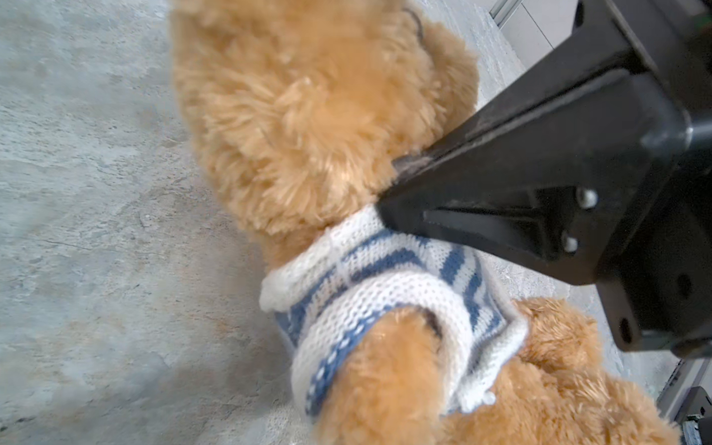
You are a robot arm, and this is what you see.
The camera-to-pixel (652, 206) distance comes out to eight centimetres.
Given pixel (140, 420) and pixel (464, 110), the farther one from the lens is pixel (140, 420).
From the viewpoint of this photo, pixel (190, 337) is seventeen centimetres away.
